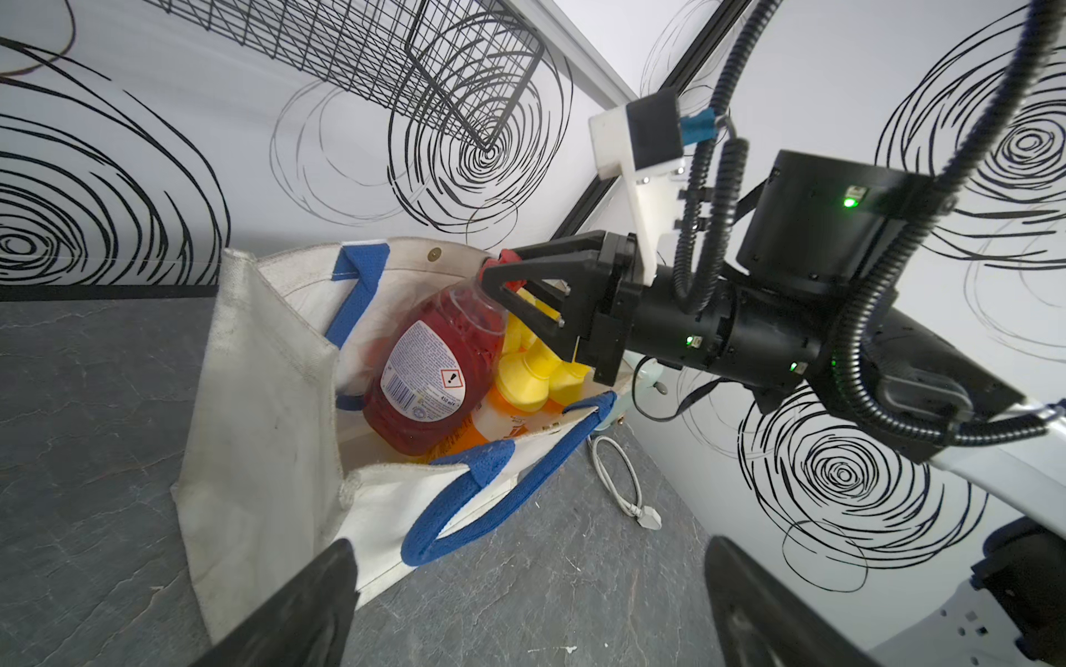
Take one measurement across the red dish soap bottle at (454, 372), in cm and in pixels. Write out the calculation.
Physical span ≈ 8.2 cm
Endpoints: (401, 333), (485, 394)
Span in pixels = √((485 - 401)² + (394 - 333)²) = 104 px
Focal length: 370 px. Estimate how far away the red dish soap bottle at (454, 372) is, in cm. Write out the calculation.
Depth = focal length × physical span / span in pixels = 370 × 8.2 / 104 = 29.2 cm
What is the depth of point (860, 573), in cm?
62.6
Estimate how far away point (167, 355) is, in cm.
35.8
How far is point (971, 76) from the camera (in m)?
0.507
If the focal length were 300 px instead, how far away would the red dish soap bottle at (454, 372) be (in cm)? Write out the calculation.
Depth = focal length × physical span / span in pixels = 300 × 8.2 / 104 = 23.7 cm
